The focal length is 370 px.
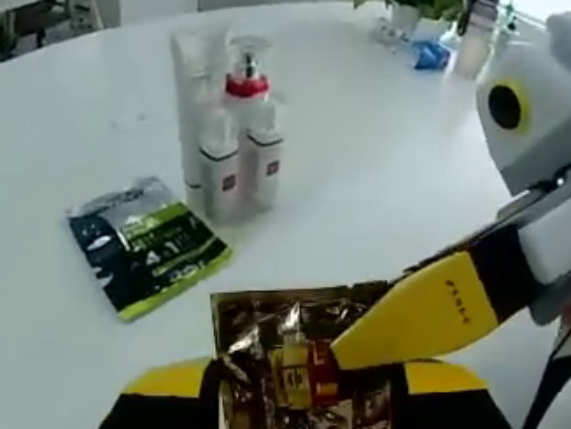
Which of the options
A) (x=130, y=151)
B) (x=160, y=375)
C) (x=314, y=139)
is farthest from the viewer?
(x=314, y=139)

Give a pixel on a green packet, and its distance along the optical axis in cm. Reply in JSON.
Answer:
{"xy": [146, 244], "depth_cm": 32.6}

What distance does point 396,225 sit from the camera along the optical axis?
38.6 centimetres

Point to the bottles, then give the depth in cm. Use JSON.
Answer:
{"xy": [230, 142], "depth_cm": 30.8}

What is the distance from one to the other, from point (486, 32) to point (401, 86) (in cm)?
34.2

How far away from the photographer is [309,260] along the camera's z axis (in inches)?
13.37

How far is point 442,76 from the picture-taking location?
804 millimetres

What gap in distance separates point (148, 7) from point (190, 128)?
2.591 meters

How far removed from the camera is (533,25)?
1619 millimetres

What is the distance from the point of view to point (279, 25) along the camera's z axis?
0.980 metres

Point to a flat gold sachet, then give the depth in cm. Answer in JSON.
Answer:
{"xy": [300, 391], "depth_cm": 11.1}

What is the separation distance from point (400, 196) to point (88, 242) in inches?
13.52

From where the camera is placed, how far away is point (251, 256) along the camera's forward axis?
33.6cm

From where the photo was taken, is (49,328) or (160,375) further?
(49,328)

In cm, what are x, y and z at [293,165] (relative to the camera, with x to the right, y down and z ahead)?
(1.0, -6.0, 45.0)

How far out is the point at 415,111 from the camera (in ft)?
2.031

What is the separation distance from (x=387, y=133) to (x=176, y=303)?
401 millimetres

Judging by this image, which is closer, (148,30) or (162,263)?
(162,263)

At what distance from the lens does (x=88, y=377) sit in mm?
228

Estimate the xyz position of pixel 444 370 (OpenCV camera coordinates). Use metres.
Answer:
(0.046, 0.047, 0.095)
